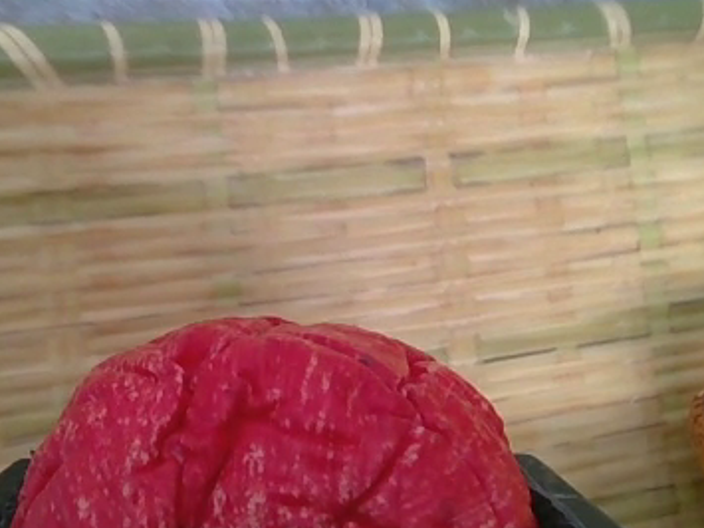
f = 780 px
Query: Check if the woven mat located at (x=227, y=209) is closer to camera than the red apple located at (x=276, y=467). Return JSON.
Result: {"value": false}
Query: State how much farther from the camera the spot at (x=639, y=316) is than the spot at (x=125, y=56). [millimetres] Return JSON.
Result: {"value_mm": 37}
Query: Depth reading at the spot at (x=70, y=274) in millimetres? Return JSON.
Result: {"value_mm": 123}
